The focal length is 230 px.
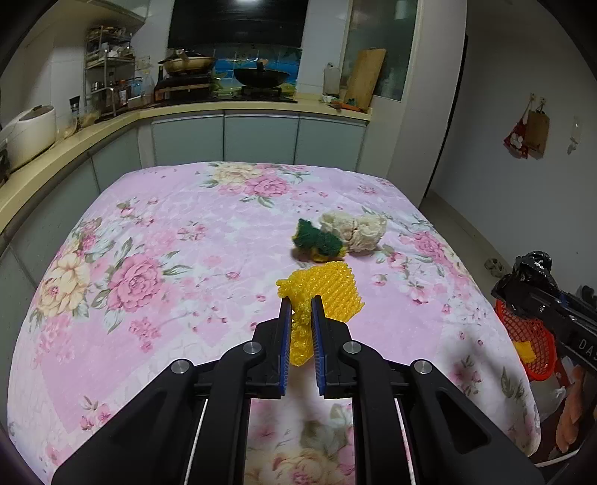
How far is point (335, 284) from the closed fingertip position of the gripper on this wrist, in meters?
0.029

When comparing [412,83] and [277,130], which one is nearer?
[412,83]

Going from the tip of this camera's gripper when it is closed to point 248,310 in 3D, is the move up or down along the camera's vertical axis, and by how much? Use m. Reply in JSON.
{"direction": "down", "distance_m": 0.025}

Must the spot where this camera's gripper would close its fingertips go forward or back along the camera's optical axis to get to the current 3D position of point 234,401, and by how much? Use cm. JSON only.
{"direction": "back", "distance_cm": 8.1}

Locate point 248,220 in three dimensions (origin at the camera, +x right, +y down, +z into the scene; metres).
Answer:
(-0.070, -0.038, 0.316)

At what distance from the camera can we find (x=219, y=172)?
412 millimetres

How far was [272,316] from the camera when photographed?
0.693ft

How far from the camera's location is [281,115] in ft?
3.163

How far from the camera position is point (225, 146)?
0.995m

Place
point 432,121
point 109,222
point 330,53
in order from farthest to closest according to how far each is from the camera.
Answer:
point 330,53 > point 432,121 > point 109,222

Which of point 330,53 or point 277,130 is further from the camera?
point 330,53

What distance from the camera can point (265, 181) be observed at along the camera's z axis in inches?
16.03

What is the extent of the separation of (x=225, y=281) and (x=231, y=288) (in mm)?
11

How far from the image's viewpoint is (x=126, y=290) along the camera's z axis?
0.646ft

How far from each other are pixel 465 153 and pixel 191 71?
93.31 inches

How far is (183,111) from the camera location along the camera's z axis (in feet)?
2.694

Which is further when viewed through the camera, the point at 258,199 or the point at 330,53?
the point at 330,53

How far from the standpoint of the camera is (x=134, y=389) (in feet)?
0.416

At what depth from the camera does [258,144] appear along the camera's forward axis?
1.032 m

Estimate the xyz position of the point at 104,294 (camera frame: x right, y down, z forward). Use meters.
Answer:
(-0.217, 0.052, 0.185)

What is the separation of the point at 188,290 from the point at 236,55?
157.5 cm

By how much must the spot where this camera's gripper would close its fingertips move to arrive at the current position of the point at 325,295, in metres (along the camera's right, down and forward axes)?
(0.016, -0.007, 0.001)

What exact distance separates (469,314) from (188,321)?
1.064 ft

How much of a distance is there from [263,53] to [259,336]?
167.3 cm

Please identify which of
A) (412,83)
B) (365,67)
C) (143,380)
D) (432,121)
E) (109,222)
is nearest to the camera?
(143,380)

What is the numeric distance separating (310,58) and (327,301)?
5.572ft

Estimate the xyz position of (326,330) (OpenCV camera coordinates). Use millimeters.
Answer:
(11, 32, 86)
